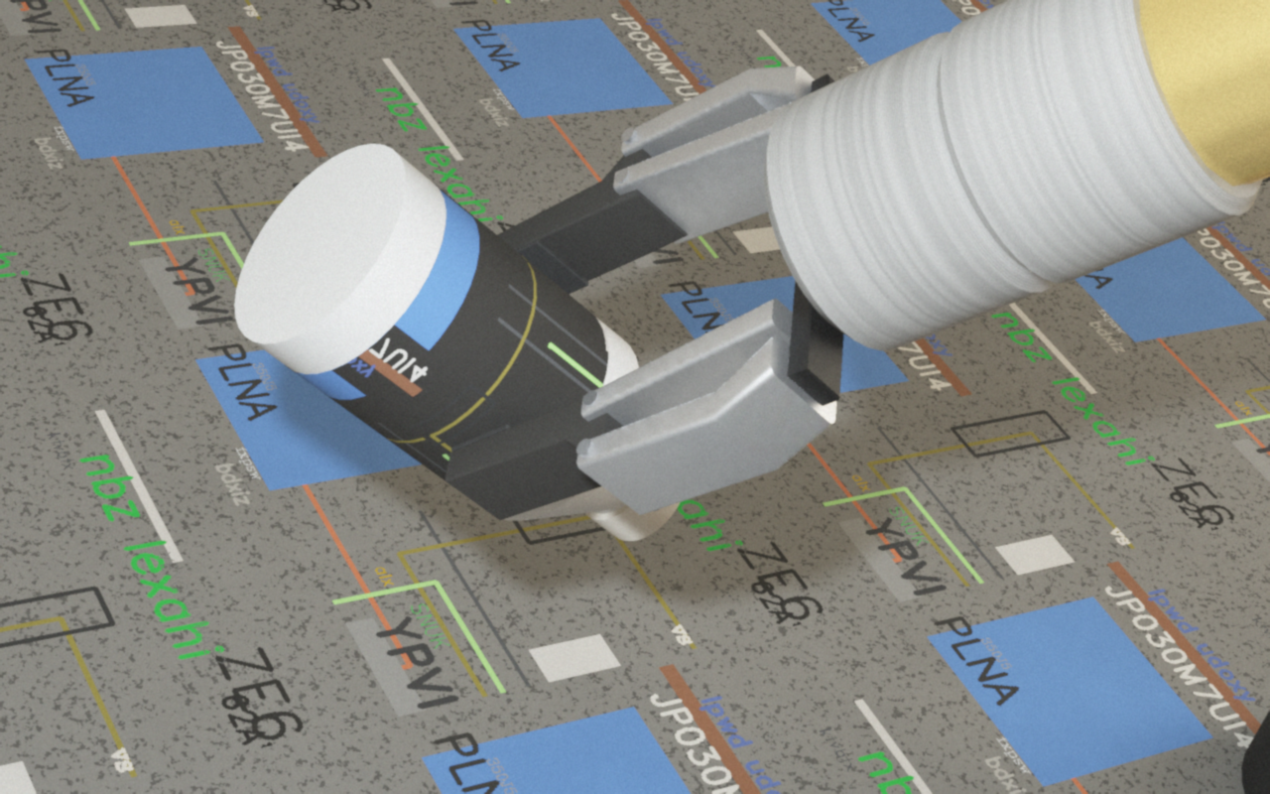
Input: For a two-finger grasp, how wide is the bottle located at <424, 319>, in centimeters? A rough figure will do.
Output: 6 centimeters.
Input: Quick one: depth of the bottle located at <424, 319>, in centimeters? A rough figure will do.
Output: 61 centimeters.
